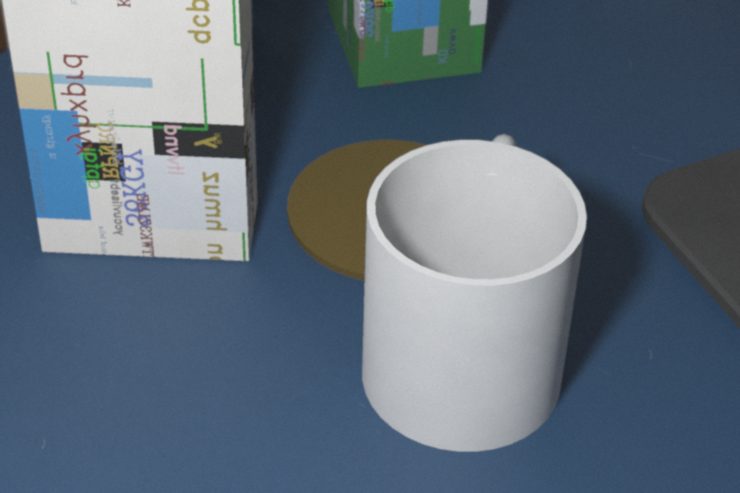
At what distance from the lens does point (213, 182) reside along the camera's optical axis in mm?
675

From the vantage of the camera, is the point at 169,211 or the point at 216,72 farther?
the point at 169,211

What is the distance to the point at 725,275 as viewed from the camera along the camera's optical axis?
692mm

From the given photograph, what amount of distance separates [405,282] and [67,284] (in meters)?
0.18

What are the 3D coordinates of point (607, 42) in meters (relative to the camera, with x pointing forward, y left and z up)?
(0.835, -0.124, 0.107)

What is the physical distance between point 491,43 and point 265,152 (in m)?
0.15

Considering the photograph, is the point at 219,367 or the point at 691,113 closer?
the point at 219,367

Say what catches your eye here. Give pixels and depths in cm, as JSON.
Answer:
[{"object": "mug", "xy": [465, 330], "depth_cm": 58.3}]

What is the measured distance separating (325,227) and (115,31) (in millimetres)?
144

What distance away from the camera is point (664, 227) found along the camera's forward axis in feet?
2.35

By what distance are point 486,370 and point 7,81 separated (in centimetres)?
32.9

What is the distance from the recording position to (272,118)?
78.1cm

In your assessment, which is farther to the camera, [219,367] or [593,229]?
[593,229]

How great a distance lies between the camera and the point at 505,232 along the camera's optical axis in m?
0.65

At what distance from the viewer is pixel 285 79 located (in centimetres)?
80.5

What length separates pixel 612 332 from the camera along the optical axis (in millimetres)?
679

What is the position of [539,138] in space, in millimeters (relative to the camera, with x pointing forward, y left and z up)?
(775, -83, 53)

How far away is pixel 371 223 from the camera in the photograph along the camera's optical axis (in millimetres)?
589
